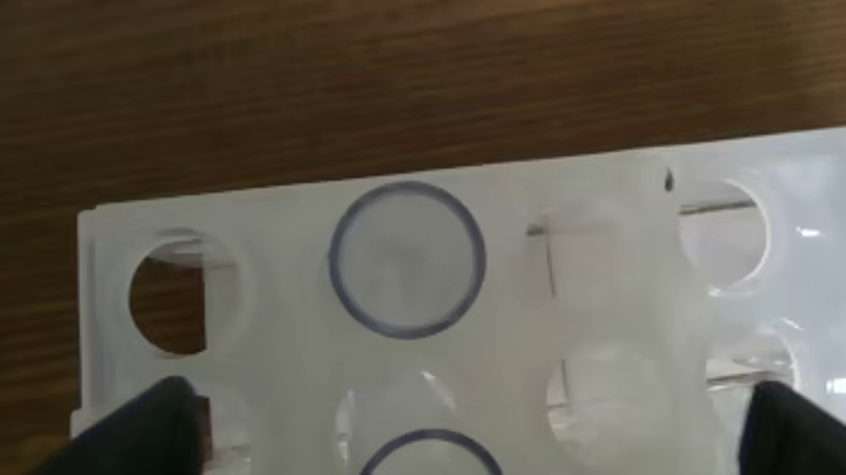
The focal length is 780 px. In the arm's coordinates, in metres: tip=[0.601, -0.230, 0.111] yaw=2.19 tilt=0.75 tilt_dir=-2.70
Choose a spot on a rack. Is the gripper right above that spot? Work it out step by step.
Rack: at (615, 271)
Where the gripper would land: (450, 413)
Offset right in the image: about 0.026 m
Offset up in the image: about 0.022 m
Image right, in the arm's axes = (cos(yaw), sin(yaw)) = (cos(2.19), sin(2.19)) = (-0.580, 0.814)
Image up, in the arm's axes = (-sin(yaw), cos(yaw)) = (-0.814, -0.580)
Move = offset right * image right + offset up * image up = 0.026 * (-0.580, 0.814) + 0.022 * (-0.814, -0.580) = (-0.033, 0.008) m
New position = tip + move = (0.601, -0.230) + (-0.033, 0.008) = (0.568, -0.222) m
Distance to move = sqrt((-0.033)^2 + 0.008^2) = 0.034 m
Lined up (within 0.02 m)? 0.034 >= 0.02, so no
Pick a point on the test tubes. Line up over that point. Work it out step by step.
Test tubes: at (410, 256)
Where the gripper would land: (450, 413)
Offset right in the image: about -0.008 m
Offset up in the image: about 0.024 m
Image right, in the arm's axes = (cos(yaw), sin(yaw)) = (cos(2.19), sin(2.19)) = (-0.580, 0.814)
Image up, in the arm's axes = (-sin(yaw), cos(yaw)) = (-0.814, -0.580)
Move = offset right * image right + offset up * image up = -0.008 * (-0.580, 0.814) + 0.024 * (-0.814, -0.580) = (-0.015, -0.020) m
New position = tip + move = (0.601, -0.230) + (-0.015, -0.020) = (0.586, -0.250) m
Distance to move = sqrt((-0.015)^2 + (-0.020)^2) = 0.025 m
Lined up before the move (within 0.02 m)? 0.025 >= 0.02, so no
